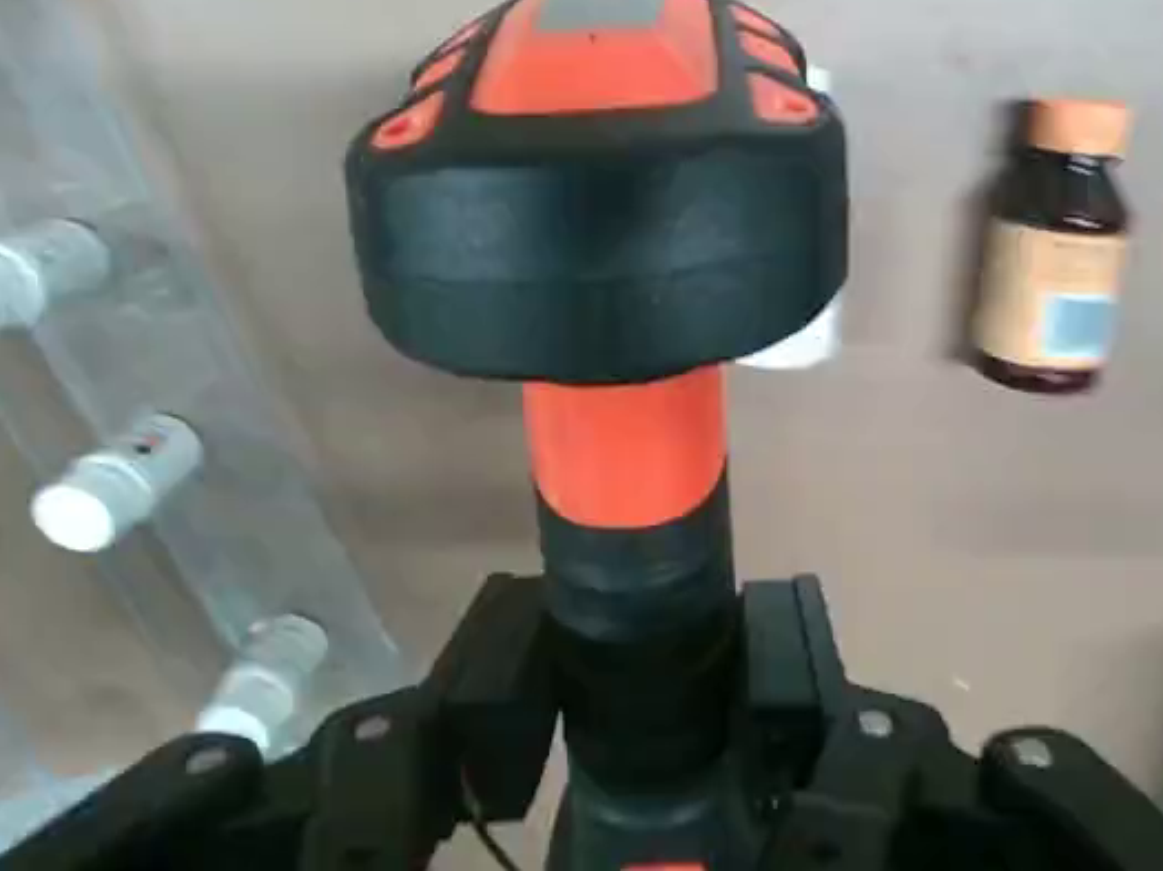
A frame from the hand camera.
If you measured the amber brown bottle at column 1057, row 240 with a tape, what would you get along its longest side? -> My estimate is 3.9 inches.
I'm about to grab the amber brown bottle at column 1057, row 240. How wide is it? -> 1.8 inches, roughly.
